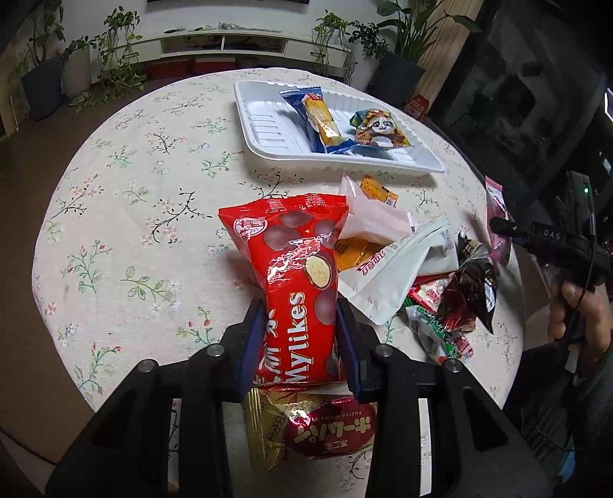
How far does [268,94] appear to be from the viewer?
33.8 centimetres

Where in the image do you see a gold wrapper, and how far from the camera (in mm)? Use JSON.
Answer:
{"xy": [314, 429], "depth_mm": 111}

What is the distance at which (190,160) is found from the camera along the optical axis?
240 mm

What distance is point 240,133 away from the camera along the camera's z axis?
0.956 ft

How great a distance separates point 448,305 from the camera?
184mm

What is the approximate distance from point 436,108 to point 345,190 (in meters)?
3.368

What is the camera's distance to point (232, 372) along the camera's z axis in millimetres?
70

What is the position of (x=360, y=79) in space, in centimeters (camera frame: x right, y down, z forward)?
(65.2, -180.5, 203.1)

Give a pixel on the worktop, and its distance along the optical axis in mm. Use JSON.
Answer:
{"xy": [153, 192], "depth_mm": 205}

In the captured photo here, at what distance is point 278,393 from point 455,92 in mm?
3445

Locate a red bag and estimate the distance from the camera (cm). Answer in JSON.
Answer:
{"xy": [296, 276], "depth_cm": 11.5}

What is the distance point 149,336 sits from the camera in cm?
13.8

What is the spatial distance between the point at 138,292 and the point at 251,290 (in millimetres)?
92

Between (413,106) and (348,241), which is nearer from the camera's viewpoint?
(348,241)

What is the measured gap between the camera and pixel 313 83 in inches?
18.65

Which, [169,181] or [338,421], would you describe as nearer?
[338,421]

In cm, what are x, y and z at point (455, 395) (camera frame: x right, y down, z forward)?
(4.8, 4.5, 5.1)

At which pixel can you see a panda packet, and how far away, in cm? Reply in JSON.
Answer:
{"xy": [377, 128], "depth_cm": 30.0}

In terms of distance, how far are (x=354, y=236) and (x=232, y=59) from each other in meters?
2.231

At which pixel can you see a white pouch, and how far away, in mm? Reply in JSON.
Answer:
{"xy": [395, 276], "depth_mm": 177}

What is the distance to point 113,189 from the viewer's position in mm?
194

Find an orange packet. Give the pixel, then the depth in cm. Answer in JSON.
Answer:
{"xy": [379, 188], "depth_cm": 27.6}

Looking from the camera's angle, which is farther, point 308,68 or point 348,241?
point 308,68
